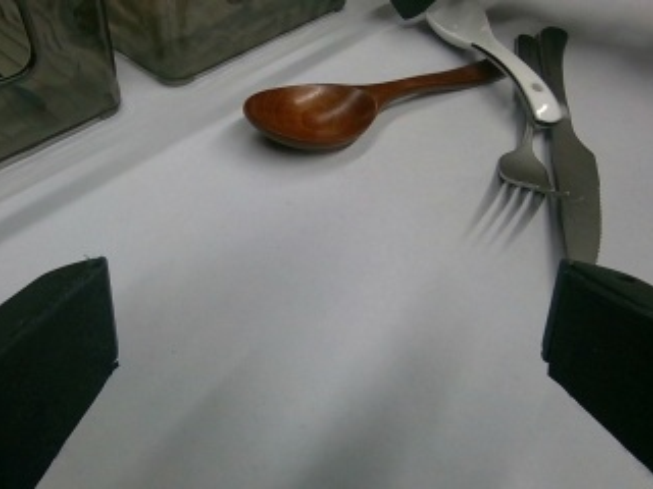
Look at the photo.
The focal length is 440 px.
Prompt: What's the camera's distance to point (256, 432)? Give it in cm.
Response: 12

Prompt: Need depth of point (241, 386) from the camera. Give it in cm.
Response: 13

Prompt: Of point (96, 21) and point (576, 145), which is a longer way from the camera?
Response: point (576, 145)

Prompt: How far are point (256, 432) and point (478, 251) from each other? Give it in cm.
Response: 11

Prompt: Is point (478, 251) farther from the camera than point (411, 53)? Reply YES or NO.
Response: NO

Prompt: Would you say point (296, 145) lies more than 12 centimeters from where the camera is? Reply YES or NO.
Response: YES

